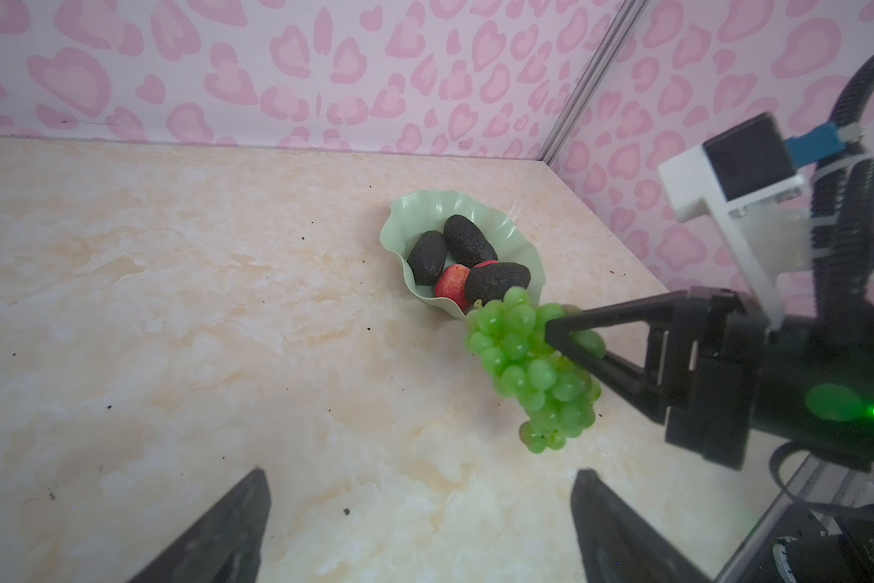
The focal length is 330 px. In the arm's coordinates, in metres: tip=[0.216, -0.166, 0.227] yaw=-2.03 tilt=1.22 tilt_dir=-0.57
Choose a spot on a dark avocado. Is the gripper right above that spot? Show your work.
Dark avocado: at (491, 278)
Going straight down, the gripper lands at: (328, 574)
Gap right in the picture ≈ 0.129 m
Gap up in the picture ≈ 0.241 m
Picture right, in the arm's axes = (cos(yaw), sin(yaw)) = (cos(-2.03), sin(-2.03)) = (-0.443, -0.896)
Picture up, in the arm's axes = (-sin(yaw), cos(yaw)) = (0.896, -0.443)
Move = gap right · picture right + gap up · picture up = 0.129 · (-0.443, -0.896) + 0.241 · (0.896, -0.443) = (0.159, -0.222) m
New position = tip + move = (0.216, -0.166) + (0.159, -0.222) = (0.375, -0.388) m
Length of the move = √(0.159² + (-0.222)²) = 0.273 m
Lined up (within 0.02 m)? 0.273 ≥ 0.02, so no
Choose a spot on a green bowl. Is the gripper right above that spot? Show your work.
Green bowl: at (421, 210)
Going straight down, the gripper lands at: (328, 574)
Gap right in the picture ≈ 0.060 m
Gap up in the picture ≈ 0.384 m
Picture right, in the arm's axes = (cos(yaw), sin(yaw)) = (cos(-2.03), sin(-2.03)) = (-0.443, -0.896)
Picture up, in the arm's axes = (-sin(yaw), cos(yaw)) = (0.896, -0.443)
Move = gap right · picture right + gap up · picture up = 0.060 · (-0.443, -0.896) + 0.384 · (0.896, -0.443) = (0.317, -0.224) m
New position = tip + move = (0.216, -0.166) + (0.317, -0.224) = (0.533, -0.390) m
Length of the move = √(0.317² + (-0.224)²) = 0.388 m
Lined up (within 0.02 m)? 0.388 ≥ 0.02, so no
